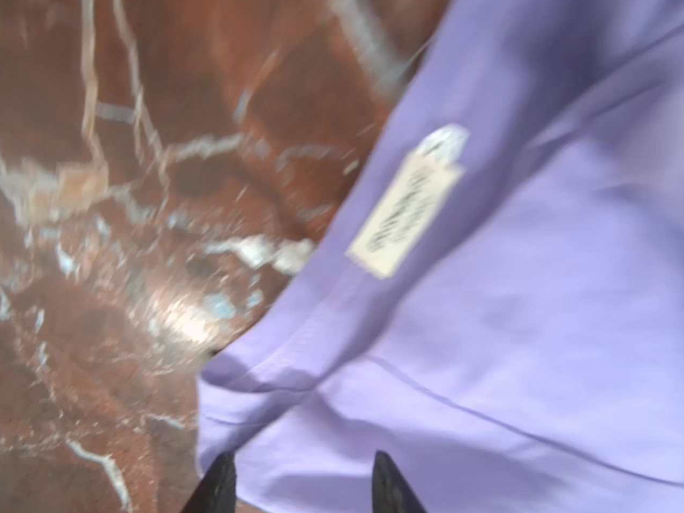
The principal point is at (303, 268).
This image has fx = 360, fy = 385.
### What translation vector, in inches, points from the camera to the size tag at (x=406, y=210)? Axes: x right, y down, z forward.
(1.4, -0.7, 4.8)

